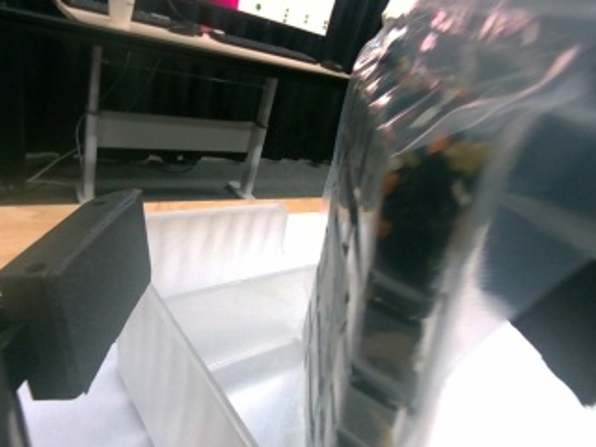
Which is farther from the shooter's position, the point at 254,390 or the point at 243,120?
the point at 243,120

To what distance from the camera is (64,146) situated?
1.971 meters

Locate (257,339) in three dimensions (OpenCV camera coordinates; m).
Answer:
(-0.030, 0.087, 0.302)

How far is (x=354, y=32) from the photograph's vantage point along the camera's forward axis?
8.008 feet

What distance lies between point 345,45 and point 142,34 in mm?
1720

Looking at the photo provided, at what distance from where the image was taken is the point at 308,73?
1.300 meters

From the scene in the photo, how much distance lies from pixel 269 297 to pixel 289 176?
7.543 ft

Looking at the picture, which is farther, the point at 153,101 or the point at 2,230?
the point at 153,101

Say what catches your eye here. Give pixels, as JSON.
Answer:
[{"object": "inner divider", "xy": [172, 364]}, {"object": "bag", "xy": [414, 231]}]

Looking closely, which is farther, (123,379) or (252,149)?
(252,149)

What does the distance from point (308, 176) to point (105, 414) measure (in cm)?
253.6

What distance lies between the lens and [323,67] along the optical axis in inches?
63.03

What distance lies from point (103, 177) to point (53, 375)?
2.050 metres

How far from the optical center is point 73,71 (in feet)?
5.991

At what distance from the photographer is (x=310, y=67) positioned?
1403 mm

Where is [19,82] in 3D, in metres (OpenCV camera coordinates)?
(-0.882, -0.445, 1.245)

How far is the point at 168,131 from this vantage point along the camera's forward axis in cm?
176.8

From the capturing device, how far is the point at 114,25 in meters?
1.097
